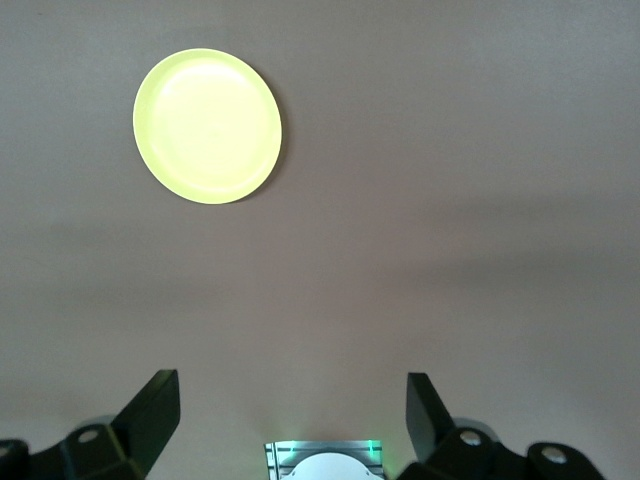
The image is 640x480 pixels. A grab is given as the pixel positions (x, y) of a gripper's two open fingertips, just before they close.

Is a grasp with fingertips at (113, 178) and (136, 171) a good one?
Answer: No

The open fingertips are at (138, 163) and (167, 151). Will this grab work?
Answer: Yes

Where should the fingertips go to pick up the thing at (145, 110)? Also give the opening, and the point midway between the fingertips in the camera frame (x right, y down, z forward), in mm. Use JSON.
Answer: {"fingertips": [[218, 182], [222, 209]], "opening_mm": 37, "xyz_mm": [-136, -60, 515]}

